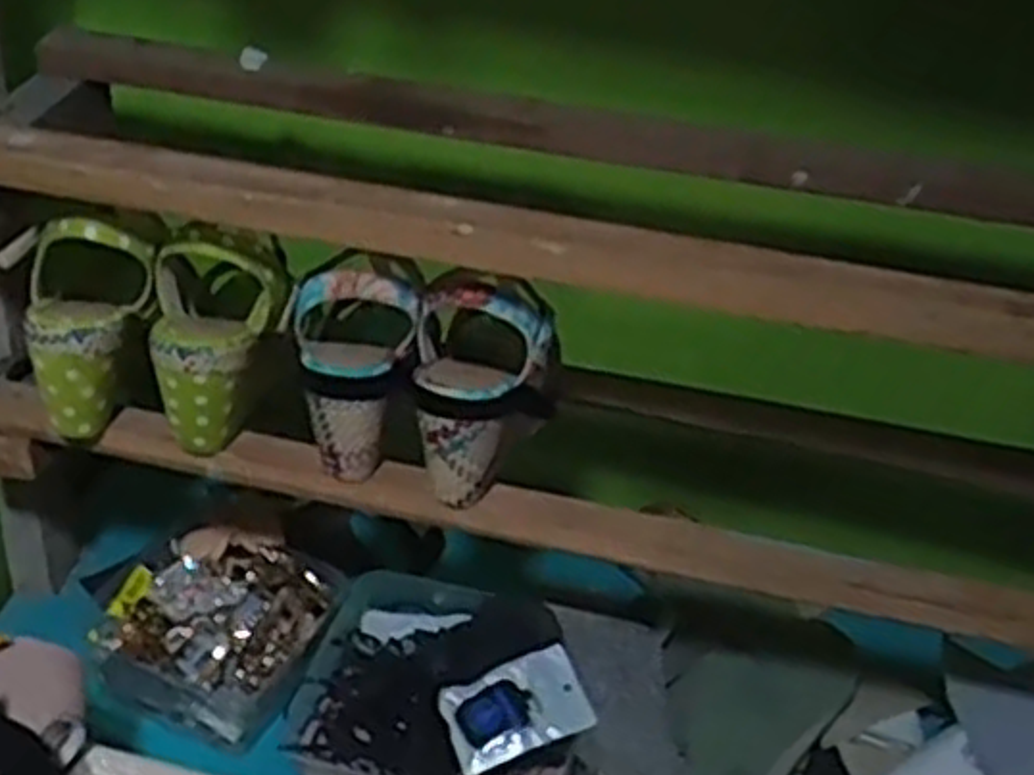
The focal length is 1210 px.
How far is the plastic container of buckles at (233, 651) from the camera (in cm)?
94.8
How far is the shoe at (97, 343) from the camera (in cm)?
79.0
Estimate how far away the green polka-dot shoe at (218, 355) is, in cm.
77.5
